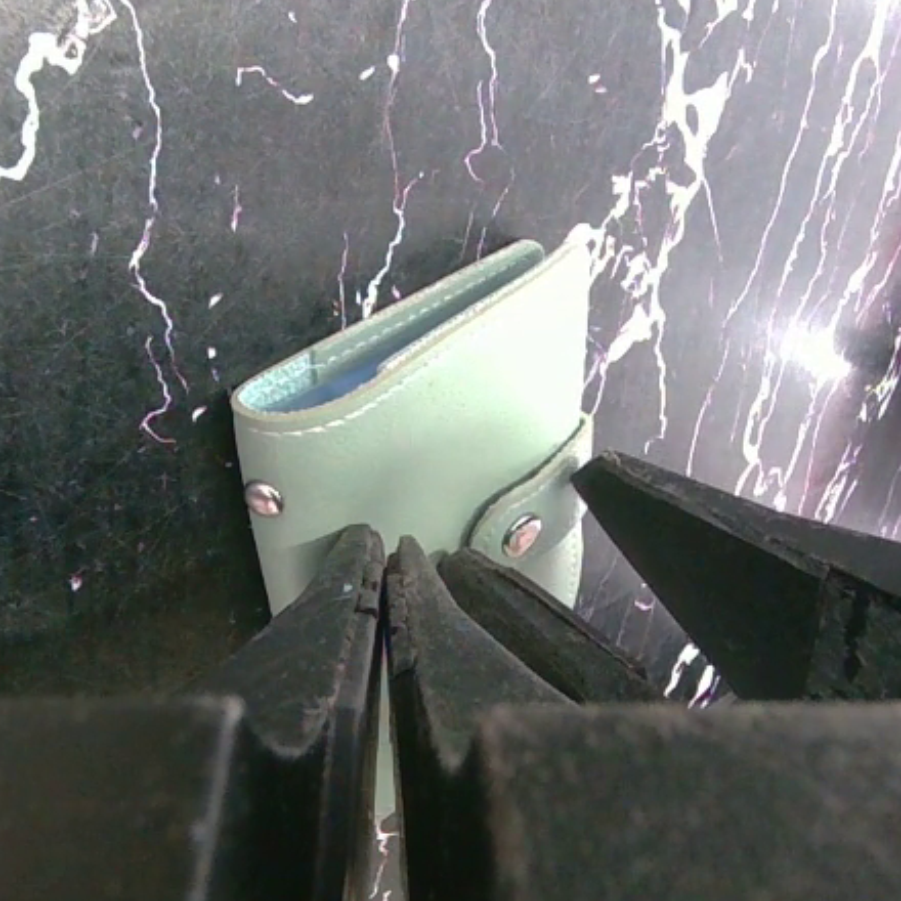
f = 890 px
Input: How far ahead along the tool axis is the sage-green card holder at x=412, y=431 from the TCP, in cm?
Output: 1.4 cm
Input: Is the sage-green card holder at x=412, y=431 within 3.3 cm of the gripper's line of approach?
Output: Yes
